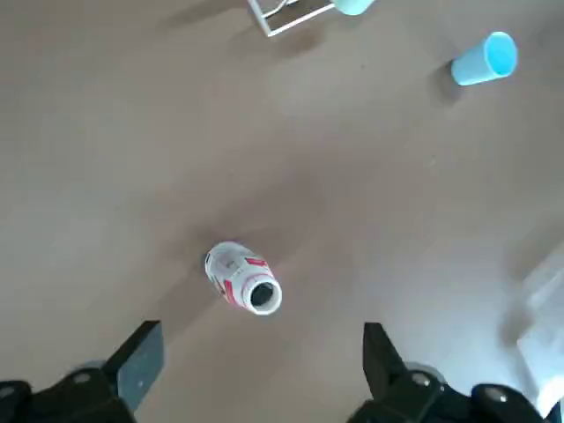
1. My fingers vs the bottle at x=243, y=278: how far apart, left to right? Use cm. Positive means left.
+3.6
2. Say the depth of the bottle at x=243, y=278. Use cm.
35.4
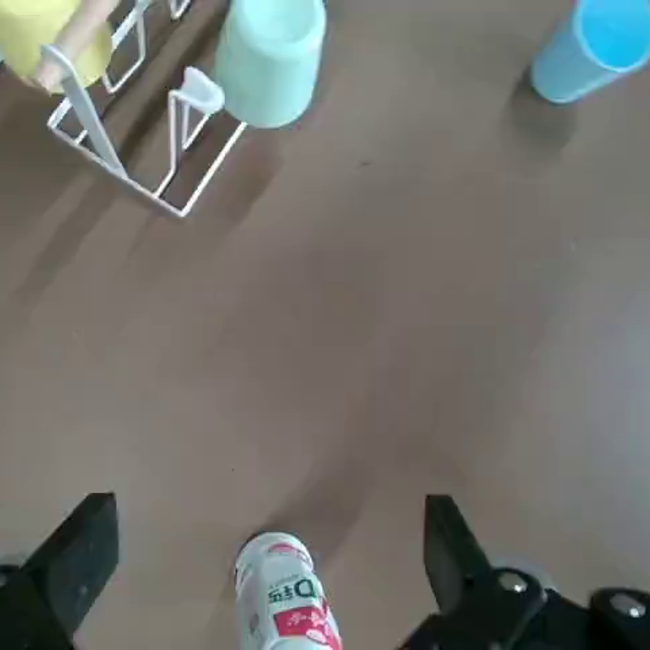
3. Say the depth of the upright bottle at x=285, y=607. Use cm.
33.2
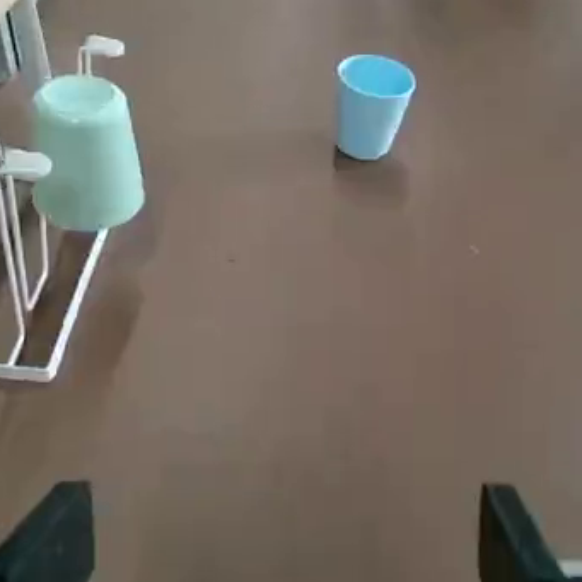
4. Say the depth of the mint cup. Use cm.
41.3
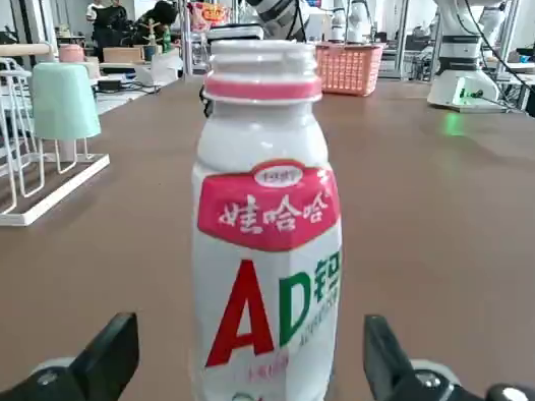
5. Say the depth of the upright white bottle. Use cm.
13.1
